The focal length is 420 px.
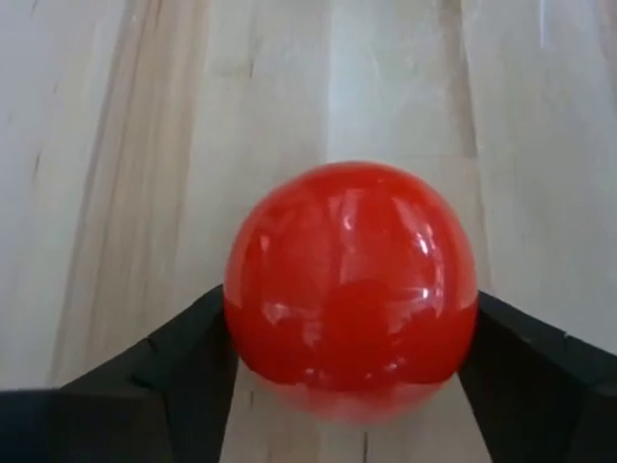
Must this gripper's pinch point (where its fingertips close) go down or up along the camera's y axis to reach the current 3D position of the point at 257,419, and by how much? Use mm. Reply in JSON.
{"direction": "down", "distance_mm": 32}

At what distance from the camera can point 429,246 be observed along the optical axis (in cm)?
7.8

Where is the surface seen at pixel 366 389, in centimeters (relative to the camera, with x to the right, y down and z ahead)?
(1.1, 2.9, 7.6)

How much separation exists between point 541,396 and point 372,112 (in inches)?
3.81

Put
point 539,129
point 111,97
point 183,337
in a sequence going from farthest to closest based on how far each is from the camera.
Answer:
point 111,97 → point 539,129 → point 183,337

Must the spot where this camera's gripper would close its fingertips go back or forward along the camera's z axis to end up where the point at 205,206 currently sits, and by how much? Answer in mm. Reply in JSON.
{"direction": "forward", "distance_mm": 23}

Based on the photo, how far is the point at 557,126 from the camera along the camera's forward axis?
129mm

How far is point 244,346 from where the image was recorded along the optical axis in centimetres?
8.2

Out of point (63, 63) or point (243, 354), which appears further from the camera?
point (63, 63)

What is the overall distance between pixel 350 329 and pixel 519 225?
0.074 metres

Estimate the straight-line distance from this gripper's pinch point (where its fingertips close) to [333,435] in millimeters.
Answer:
35

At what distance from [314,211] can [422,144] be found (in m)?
0.067

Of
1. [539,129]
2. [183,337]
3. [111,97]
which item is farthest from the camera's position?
[111,97]

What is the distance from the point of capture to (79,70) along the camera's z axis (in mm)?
156

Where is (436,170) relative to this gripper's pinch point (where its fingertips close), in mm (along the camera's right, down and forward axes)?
(27, -37, 19)

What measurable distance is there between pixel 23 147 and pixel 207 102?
0.067 metres

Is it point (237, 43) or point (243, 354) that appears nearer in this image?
point (243, 354)

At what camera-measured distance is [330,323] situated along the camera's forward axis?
2.93 inches

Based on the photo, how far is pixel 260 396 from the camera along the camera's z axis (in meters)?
0.113

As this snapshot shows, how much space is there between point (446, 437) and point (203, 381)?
65 millimetres

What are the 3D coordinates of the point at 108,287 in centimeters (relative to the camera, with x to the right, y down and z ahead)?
(-6.1, 1.7, 12.7)

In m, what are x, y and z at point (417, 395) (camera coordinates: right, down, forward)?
(0.021, 0.031, 0.079)

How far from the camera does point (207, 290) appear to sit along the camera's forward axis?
12.4 centimetres

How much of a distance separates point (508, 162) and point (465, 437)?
0.260ft

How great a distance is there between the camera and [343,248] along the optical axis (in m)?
0.076

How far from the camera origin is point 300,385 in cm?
7.9
